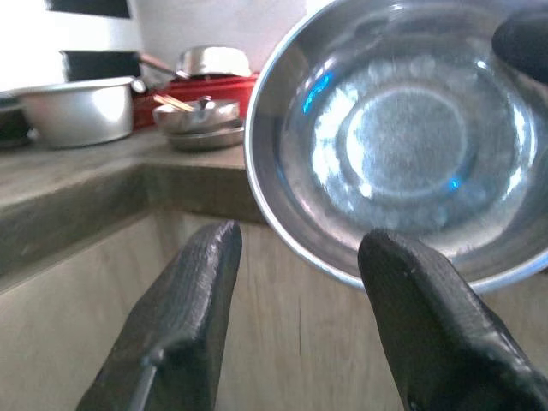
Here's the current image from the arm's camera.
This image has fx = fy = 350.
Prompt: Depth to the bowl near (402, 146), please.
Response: roughly 17.3 centimeters

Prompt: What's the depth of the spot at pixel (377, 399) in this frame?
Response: roughly 53.8 centimeters

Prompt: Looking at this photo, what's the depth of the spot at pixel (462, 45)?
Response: roughly 16.0 centimeters

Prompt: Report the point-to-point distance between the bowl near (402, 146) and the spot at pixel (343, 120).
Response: roughly 3.3 centimeters

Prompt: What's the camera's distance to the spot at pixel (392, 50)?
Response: roughly 17.2 centimeters

